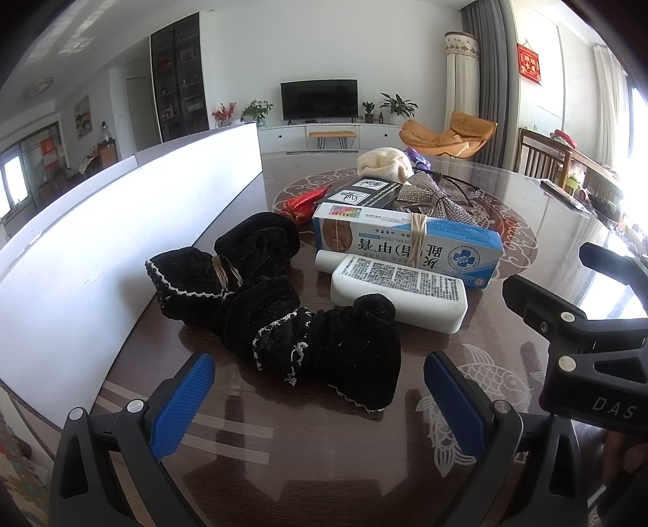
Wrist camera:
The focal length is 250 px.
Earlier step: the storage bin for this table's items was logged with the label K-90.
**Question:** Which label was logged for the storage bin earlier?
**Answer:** The storage bin was logged with the label K-90.

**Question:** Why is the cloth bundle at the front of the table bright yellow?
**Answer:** It isn't yellow; it's black.

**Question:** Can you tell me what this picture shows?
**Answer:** A gripper reaches over a shiny brown table holding a bundle of black fabric, a white bottle, small boxes and other items, with a living room behind.

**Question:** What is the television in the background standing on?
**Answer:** A white cabinet

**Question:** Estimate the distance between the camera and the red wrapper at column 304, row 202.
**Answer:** 24.6 centimeters, roughly.

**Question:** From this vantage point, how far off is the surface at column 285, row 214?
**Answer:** About 24.4 centimeters from the camera.

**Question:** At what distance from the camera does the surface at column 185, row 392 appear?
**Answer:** Approximately 8.0 centimeters.

